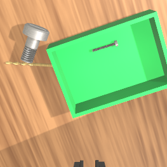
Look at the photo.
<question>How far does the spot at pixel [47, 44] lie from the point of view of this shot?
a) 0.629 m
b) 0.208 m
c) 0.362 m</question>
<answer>c</answer>
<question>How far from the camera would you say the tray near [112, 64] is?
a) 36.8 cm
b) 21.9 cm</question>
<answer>a</answer>
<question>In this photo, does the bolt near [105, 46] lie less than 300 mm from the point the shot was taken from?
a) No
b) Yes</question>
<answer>a</answer>
